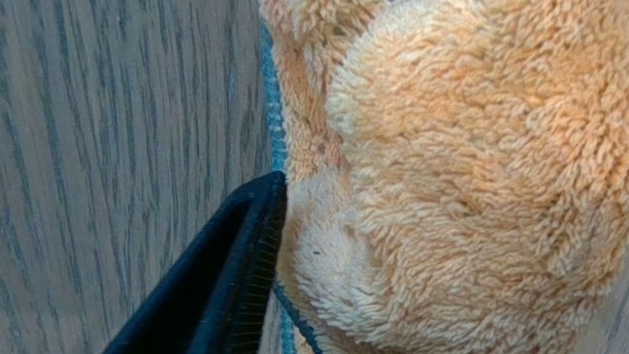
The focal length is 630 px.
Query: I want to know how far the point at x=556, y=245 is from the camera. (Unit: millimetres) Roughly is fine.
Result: 89 mm.
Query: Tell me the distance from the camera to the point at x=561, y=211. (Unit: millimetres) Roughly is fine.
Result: 86 mm.
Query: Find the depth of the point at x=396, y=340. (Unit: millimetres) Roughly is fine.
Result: 103 mm.
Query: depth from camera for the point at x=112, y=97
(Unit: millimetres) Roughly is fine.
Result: 157 mm.
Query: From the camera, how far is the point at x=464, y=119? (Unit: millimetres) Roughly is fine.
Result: 84 mm.
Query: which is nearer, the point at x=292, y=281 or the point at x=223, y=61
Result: The point at x=292, y=281.
